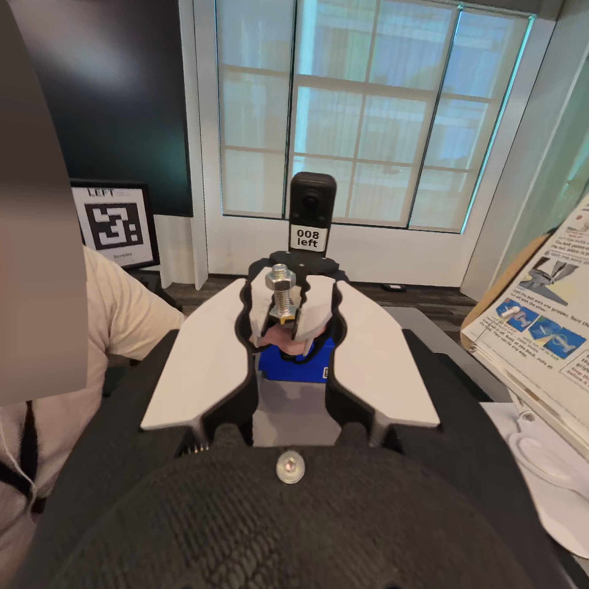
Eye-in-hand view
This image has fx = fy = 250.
I want to know how far the bolt at pixel (281,302) is from the camera. Use cm. Roughly is fine. Don't use digits.
sixteen centimetres
The spot at pixel (486,425) and the instruction binder at pixel (525,318): how much farther off is the second one? Use cm. Roughly is fine. Don't use digits.
thirty-two centimetres
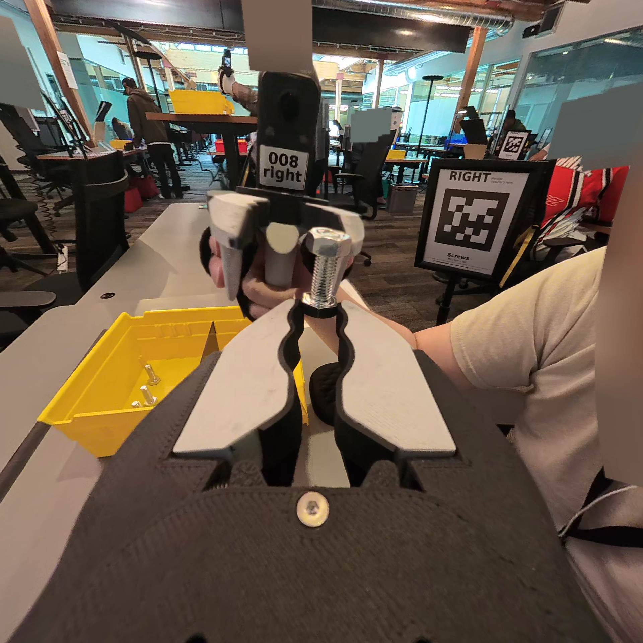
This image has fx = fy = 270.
I want to know how far the table at pixel (167,257) is from the camera. Use cm. Roughly is fine. Don't use digits.
ninety-nine centimetres
The bolt at pixel (323,275) and the spot at pixel (52,31): how much farther off is the second one? Use cm. Roughly is fine. Don't use digits.
three hundred eighty-nine centimetres
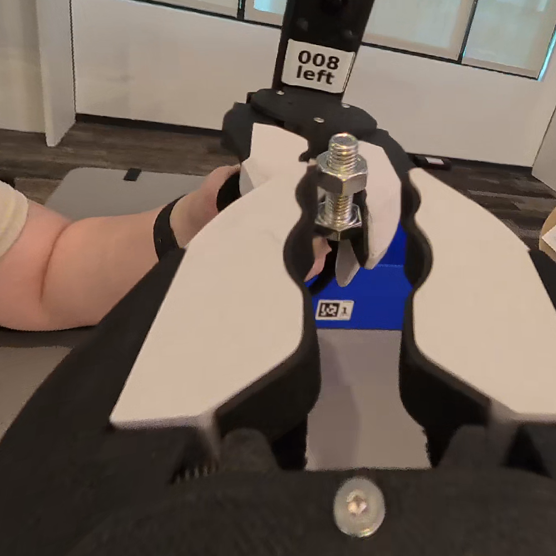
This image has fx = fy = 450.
I want to know how far the blue bin at pixel (386,286) is from the camera. Use cm. Roughly is fine. Don't use digits.
fifty centimetres
The spot at pixel (278,521) and the nut at pixel (343,182): how much farther off is the second one? Use cm. Roughly is fine. Don't use digits.
eight centimetres
